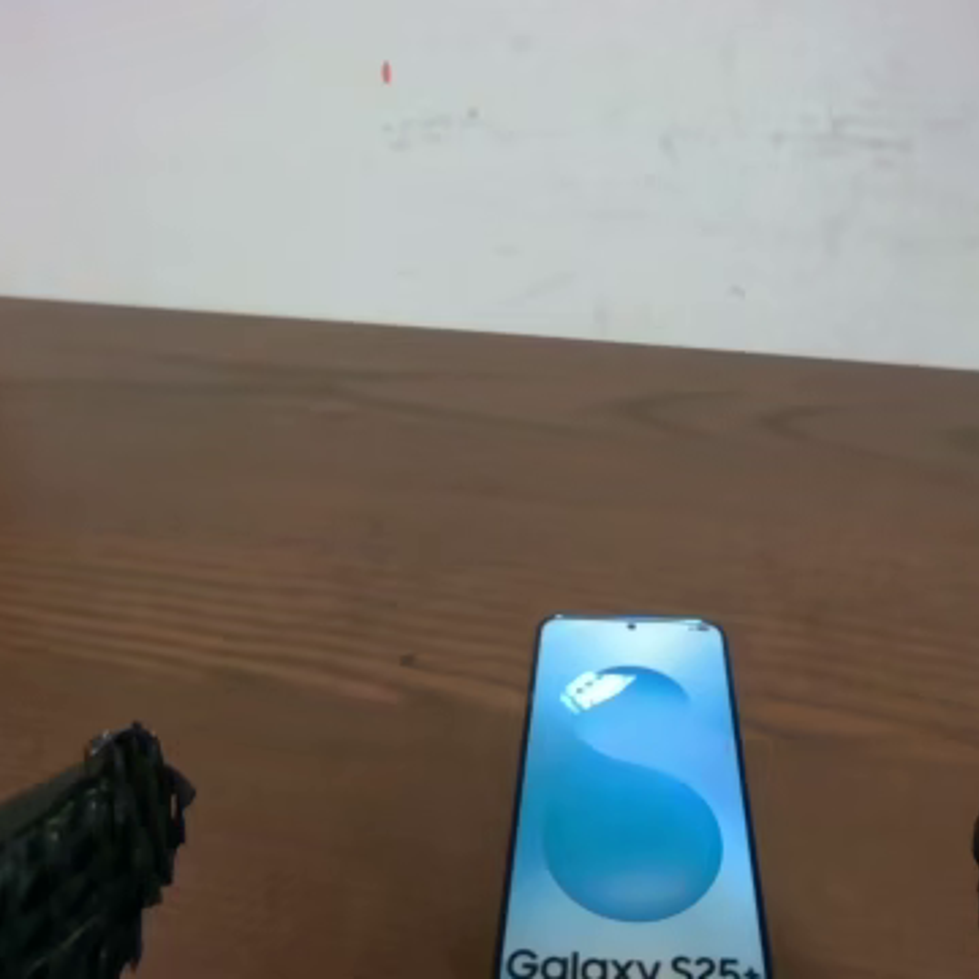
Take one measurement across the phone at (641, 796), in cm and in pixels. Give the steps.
Actual size: about 7.2 cm
Edges: (518, 796), (743, 796)
Apparent size = 743 - 518 = 225 px
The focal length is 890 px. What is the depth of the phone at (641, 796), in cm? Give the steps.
Distance = focal length * actual size / apparent size = 890 * 7.2 / 225 = 28.5 cm
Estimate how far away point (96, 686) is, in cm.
32.7
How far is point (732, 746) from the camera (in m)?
0.301
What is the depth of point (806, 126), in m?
0.535
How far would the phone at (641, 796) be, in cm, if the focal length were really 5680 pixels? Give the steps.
Distance = focal length * actual size / apparent size = 5680 * 7.2 / 225 = 181.8 cm
